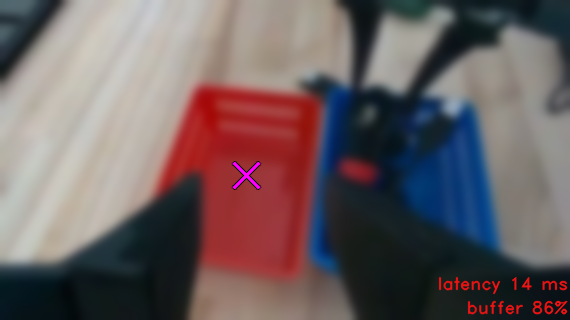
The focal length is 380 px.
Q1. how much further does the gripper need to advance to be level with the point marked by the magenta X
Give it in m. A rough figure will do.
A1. Around 0.22 m forward.

